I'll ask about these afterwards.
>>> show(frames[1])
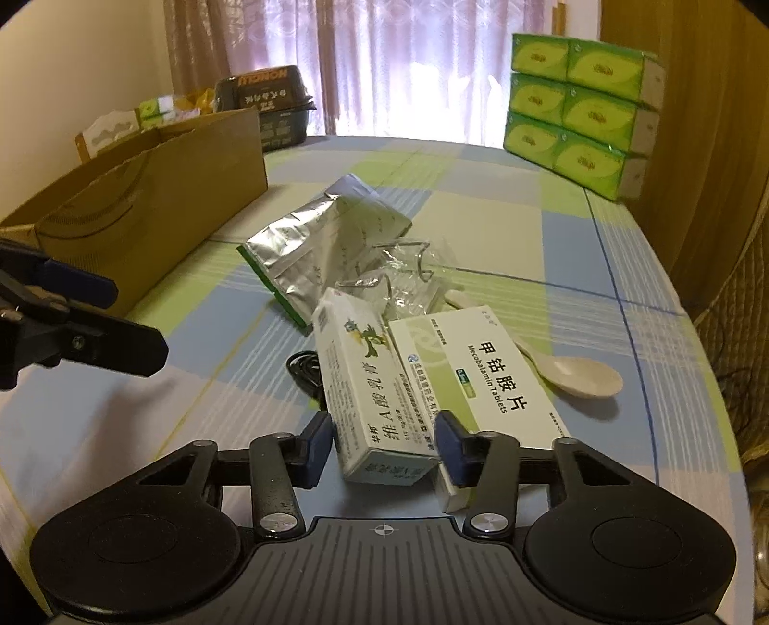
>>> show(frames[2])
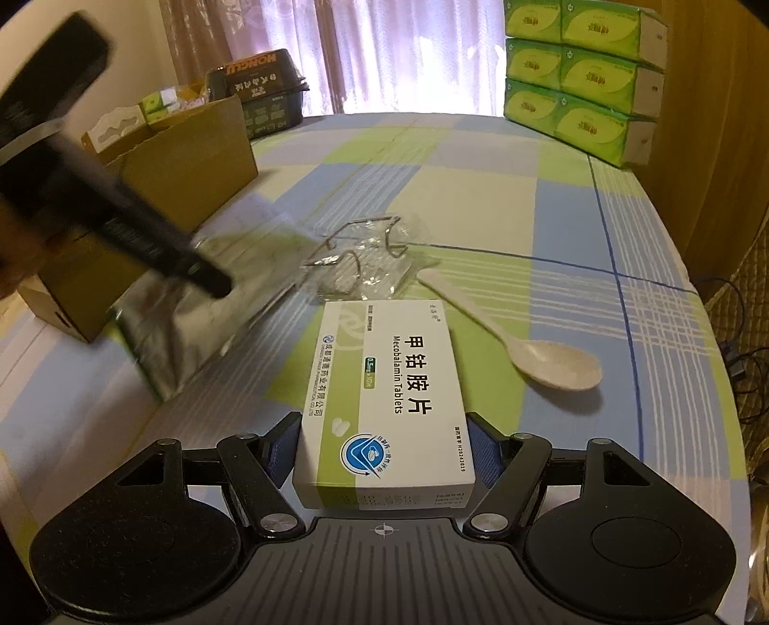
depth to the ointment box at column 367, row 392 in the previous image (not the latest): 0.140 m
